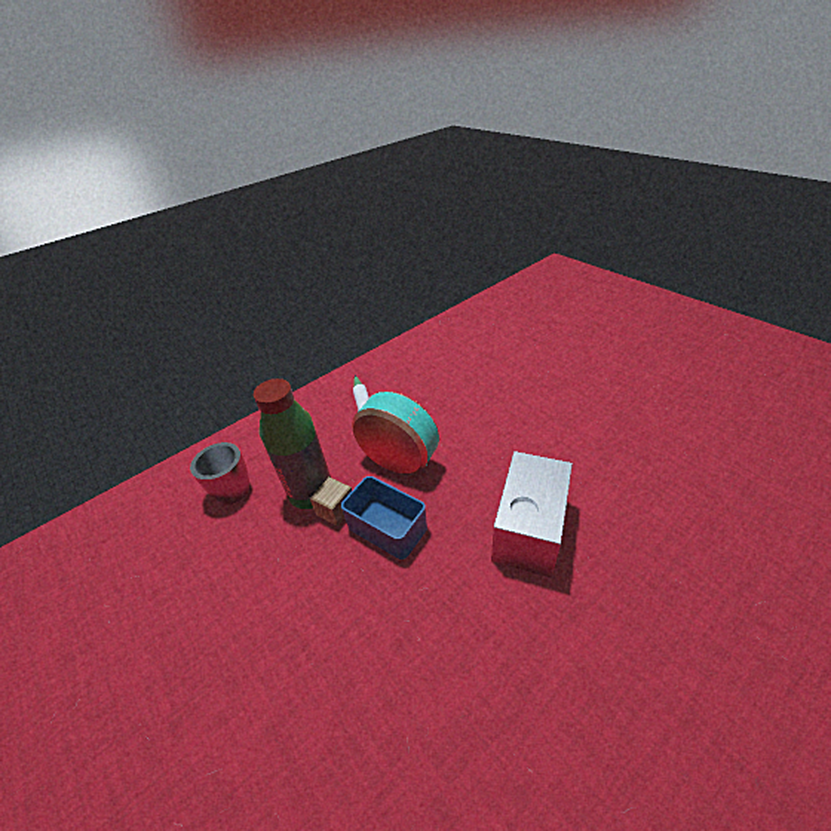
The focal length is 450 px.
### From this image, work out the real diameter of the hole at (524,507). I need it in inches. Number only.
0.9

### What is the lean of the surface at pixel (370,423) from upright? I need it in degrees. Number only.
1

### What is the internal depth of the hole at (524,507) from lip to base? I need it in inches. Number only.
0.2

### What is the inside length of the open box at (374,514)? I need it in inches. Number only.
2.5

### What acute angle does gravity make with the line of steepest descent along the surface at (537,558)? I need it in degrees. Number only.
0

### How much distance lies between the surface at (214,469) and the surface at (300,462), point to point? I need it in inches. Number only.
4.7

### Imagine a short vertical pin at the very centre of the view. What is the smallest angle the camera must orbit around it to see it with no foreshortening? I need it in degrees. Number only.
43

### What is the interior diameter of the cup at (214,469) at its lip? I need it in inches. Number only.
1.5

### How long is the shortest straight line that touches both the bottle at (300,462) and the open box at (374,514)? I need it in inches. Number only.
1.4

